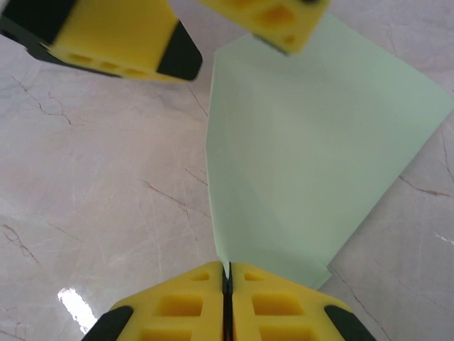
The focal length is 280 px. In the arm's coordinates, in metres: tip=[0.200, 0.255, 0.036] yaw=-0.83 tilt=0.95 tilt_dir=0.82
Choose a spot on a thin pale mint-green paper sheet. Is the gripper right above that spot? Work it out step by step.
Thin pale mint-green paper sheet: pixel (314, 131)
Spot straight below the gripper: (235, 285)
Error right in the picture ≈ 0.043 m
Error up in the picture ≈ 0.073 m
Picture right, in the arm's axes = (cos(yaw), sin(yaw)) = (cos(-0.83), sin(-0.83)) = (0.675, -0.738)
Picture up, in the arm's axes = (-sin(yaw), cos(yaw)) = (0.738, 0.675)
Move = error right × picture right + error up × picture up = 0.043 × (0.675, -0.738) + 0.073 × (0.738, 0.675) = (0.083, 0.018) m
Target = tip + move = (0.200, 0.255) + (0.083, 0.018) = (0.283, 0.273) m
Length of the move = √(0.083² + 0.018²) = 0.085 m
Lined up (within 0.02 m)? 0.085 ≥ 0.02, so no
